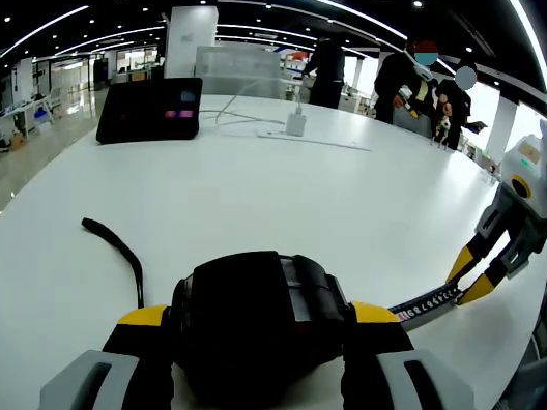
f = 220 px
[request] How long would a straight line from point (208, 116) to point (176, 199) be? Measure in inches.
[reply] About 16.3 in.
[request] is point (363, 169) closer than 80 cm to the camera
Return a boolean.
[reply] True
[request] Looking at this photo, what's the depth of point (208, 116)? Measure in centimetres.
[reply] About 56.9 cm.
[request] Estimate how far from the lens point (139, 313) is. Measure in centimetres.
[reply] About 8.1 cm.
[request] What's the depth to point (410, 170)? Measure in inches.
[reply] About 18.9 in.
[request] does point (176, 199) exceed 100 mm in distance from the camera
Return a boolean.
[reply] True
